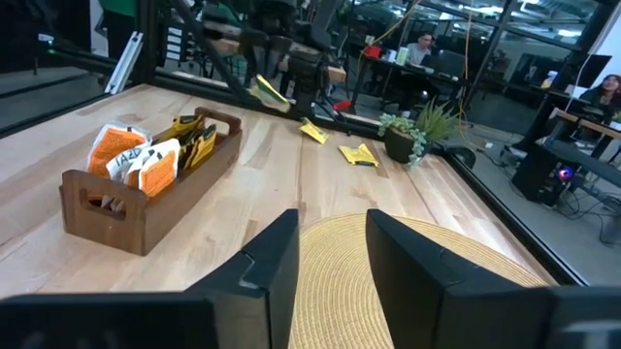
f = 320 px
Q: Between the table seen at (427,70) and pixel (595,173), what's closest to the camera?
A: Pixel (595,173).
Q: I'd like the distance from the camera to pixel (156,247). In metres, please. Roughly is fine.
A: Roughly 0.3 metres.
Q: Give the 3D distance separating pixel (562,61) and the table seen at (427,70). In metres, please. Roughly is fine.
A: Roughly 1.5 metres.
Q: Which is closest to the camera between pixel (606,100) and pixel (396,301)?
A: Pixel (396,301).
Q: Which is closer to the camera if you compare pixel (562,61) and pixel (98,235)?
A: Pixel (98,235).
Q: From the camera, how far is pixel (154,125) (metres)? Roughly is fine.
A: Roughly 0.5 metres.
